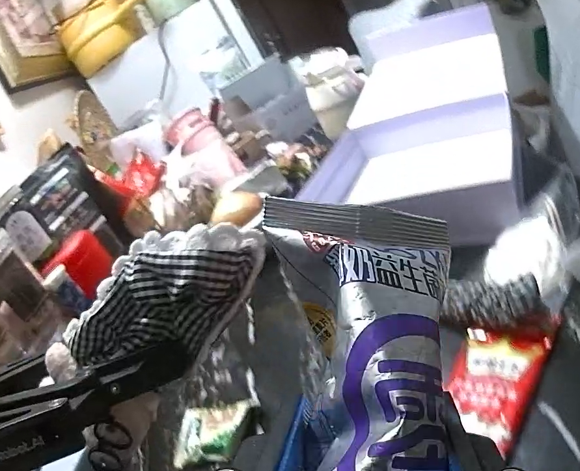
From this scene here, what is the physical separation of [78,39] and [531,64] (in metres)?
2.206

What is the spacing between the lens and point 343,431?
86 millimetres

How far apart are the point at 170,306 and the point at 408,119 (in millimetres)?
430

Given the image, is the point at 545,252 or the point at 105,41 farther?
the point at 105,41

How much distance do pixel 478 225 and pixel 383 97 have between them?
1.044 ft

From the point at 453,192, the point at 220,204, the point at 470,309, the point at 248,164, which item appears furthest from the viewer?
the point at 248,164

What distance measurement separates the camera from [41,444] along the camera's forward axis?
107 millimetres

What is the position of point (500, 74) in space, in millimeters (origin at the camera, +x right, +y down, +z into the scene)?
(263, -224, 447)

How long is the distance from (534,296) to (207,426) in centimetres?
26.1

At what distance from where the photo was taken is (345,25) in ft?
12.067

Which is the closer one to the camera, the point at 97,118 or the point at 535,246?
the point at 535,246

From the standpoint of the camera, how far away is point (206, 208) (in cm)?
66.7

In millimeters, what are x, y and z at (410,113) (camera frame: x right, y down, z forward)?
(150, -164, 493)

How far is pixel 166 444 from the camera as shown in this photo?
0.318 meters

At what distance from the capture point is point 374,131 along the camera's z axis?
0.533 metres

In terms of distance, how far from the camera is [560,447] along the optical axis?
0.152m

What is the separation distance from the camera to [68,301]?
442 millimetres

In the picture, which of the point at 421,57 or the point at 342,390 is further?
the point at 421,57

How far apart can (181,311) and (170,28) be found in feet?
3.930

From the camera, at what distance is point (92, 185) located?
58.9 centimetres

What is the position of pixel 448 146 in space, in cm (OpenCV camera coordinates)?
(19.9, -12.0, 48.3)

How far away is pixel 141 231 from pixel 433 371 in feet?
1.960

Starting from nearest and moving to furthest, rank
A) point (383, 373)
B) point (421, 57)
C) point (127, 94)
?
point (383, 373), point (421, 57), point (127, 94)
